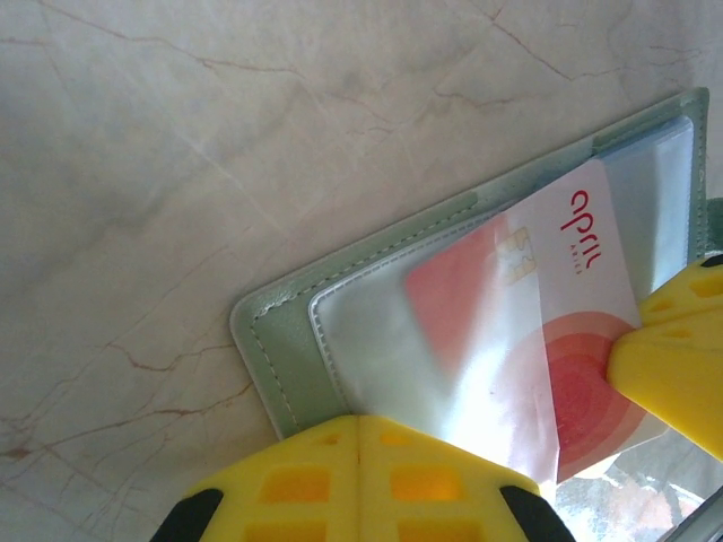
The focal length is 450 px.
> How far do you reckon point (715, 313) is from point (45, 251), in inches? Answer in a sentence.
The vector from point (715, 313) to point (45, 251) has a length of 5 inches.
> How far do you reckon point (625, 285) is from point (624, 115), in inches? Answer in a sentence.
The vector from point (625, 285) to point (624, 115) has a length of 2 inches.
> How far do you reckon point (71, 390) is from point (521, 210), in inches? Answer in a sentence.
The vector from point (71, 390) to point (521, 210) has a length of 4 inches.
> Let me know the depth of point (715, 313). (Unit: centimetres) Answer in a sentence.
Measured from the camera, point (715, 313) is 11 centimetres away.
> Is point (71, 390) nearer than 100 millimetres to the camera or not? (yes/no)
yes
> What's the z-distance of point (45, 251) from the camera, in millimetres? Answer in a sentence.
The distance from the camera to point (45, 251) is 60 millimetres.
